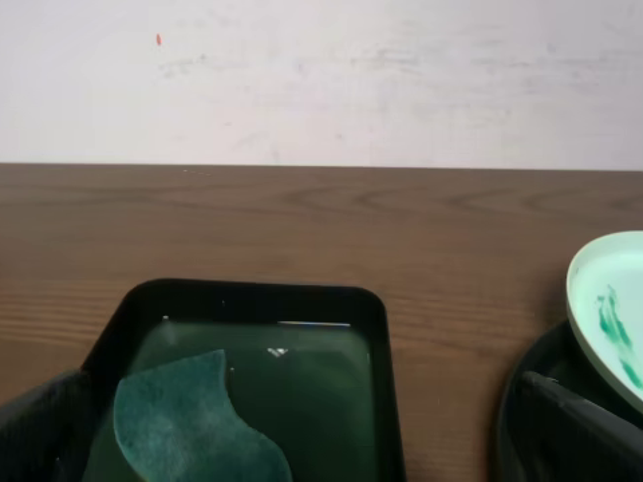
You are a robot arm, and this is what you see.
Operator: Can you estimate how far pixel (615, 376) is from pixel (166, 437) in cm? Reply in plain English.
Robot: My estimate is 27 cm.
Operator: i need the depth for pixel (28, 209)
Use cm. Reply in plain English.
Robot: Around 50 cm.
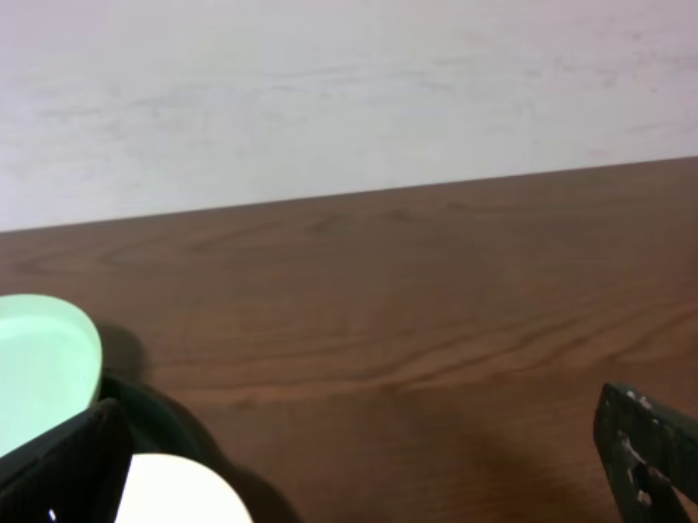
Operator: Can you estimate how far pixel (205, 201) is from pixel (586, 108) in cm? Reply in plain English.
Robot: My estimate is 49 cm.
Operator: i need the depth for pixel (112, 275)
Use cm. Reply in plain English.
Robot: Around 49 cm.
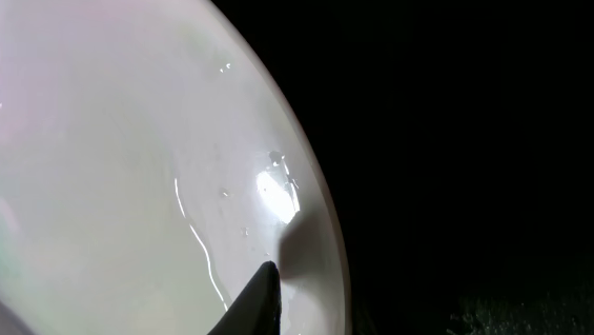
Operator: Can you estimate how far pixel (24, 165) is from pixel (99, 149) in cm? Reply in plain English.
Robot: My estimate is 4 cm.
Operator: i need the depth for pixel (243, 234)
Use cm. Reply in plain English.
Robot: Around 11 cm.
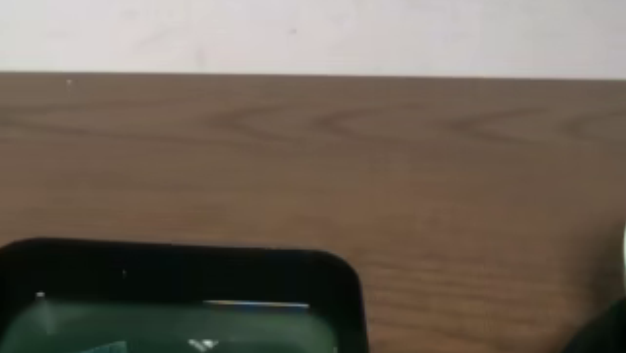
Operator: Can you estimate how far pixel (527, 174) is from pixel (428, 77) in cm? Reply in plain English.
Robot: My estimate is 17 cm.
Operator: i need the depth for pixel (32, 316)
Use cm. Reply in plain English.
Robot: Around 32 cm.
